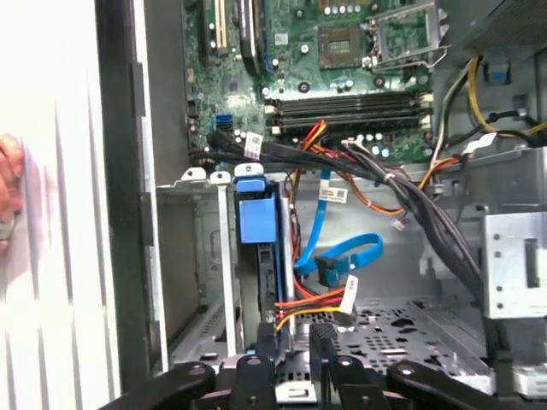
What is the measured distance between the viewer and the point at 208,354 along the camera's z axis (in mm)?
224

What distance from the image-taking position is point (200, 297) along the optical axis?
35.5 centimetres

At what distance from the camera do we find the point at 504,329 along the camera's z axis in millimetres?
212

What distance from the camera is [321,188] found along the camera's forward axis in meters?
0.302

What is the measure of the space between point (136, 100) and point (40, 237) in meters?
0.276

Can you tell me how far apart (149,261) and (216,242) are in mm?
164

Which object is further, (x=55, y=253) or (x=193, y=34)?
(x=55, y=253)

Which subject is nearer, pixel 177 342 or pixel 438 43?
pixel 177 342

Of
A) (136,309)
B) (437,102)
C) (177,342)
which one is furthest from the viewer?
(437,102)

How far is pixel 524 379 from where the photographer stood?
19.1cm

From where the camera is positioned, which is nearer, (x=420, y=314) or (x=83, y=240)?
(x=420, y=314)

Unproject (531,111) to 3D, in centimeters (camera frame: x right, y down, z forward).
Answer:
(25.9, -9.7, 33.4)

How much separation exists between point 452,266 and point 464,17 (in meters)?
0.206

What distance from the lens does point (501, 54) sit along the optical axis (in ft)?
1.044

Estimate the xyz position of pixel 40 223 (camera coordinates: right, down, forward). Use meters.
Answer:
(-0.261, 0.017, 0.380)

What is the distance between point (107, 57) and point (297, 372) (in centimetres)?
21.9

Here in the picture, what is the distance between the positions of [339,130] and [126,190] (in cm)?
21.0

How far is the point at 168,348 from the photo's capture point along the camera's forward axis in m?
0.237

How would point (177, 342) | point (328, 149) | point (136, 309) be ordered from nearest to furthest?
point (136, 309), point (177, 342), point (328, 149)

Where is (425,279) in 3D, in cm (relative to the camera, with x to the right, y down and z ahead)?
(16.0, 7.4, 35.2)

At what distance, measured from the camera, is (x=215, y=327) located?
0.273 m

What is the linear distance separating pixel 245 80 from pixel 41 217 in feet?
0.902

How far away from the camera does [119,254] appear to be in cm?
19.4
